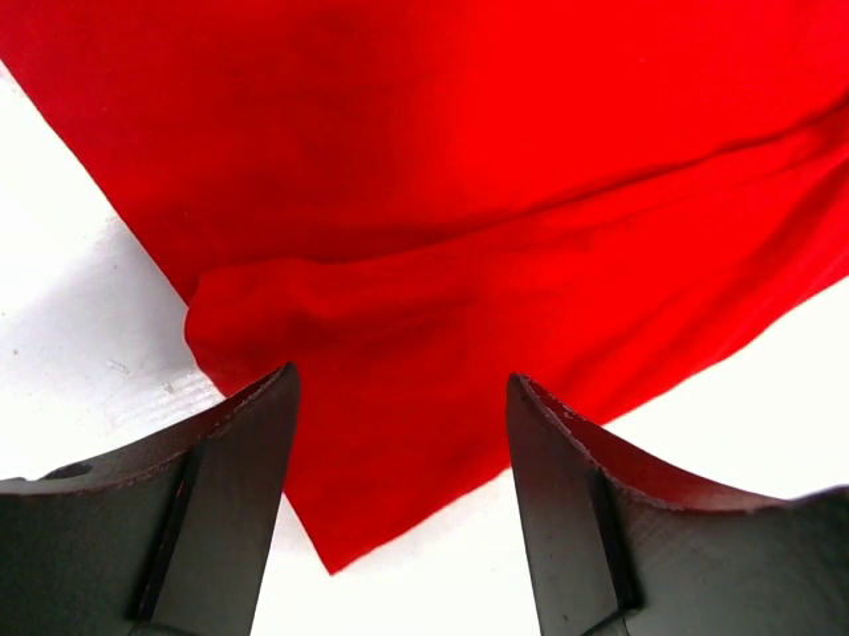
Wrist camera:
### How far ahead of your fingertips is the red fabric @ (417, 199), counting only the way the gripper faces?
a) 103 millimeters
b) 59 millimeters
b) 59 millimeters

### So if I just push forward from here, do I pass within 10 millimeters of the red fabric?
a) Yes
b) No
b) No

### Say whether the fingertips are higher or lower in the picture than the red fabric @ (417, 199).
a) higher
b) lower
b) lower

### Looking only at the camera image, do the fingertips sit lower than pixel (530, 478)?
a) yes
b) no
b) no

